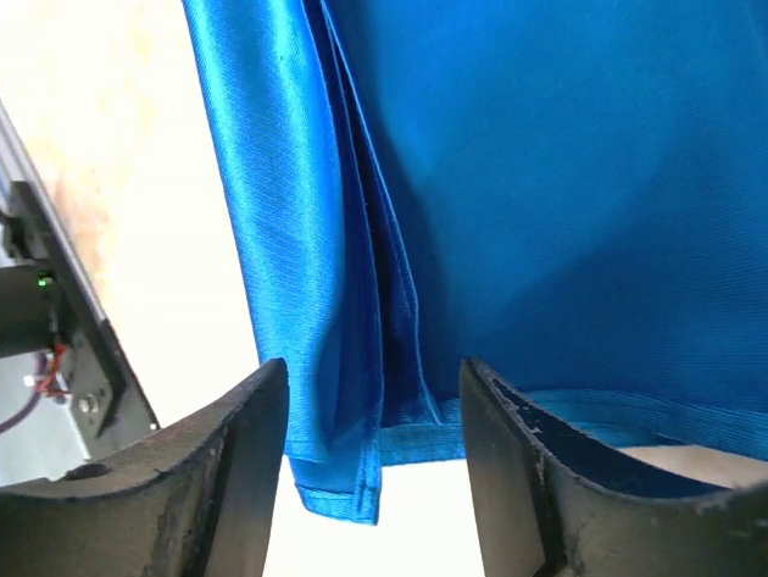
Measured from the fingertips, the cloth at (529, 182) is 66 millimeters away.
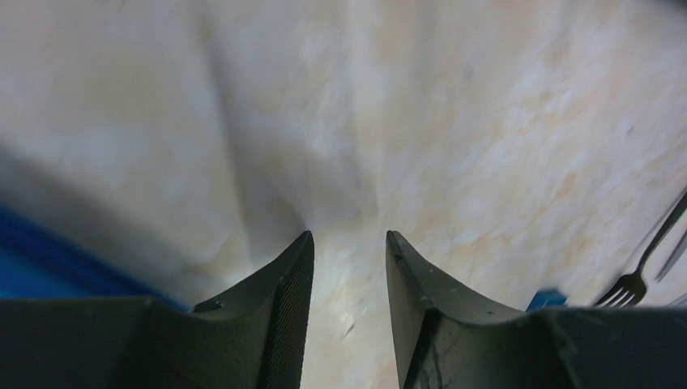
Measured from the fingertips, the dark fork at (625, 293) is 339 millimeters away.
